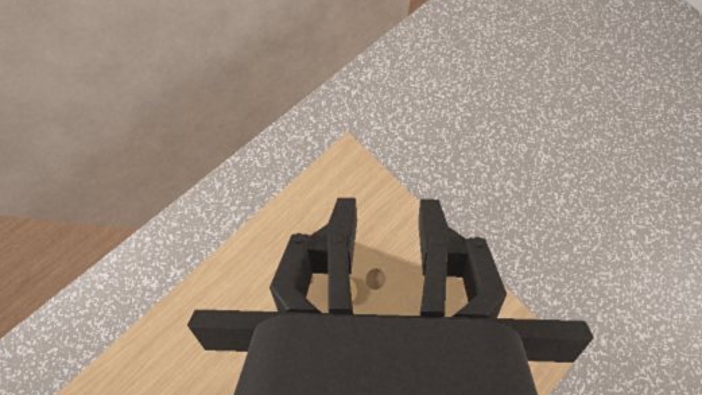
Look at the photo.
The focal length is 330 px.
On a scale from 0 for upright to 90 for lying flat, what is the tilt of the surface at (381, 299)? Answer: 90 degrees
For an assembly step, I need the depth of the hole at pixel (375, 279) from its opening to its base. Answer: 0.7 cm
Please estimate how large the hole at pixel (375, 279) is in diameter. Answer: 2.0 cm
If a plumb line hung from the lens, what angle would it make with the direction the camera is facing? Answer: 10 degrees
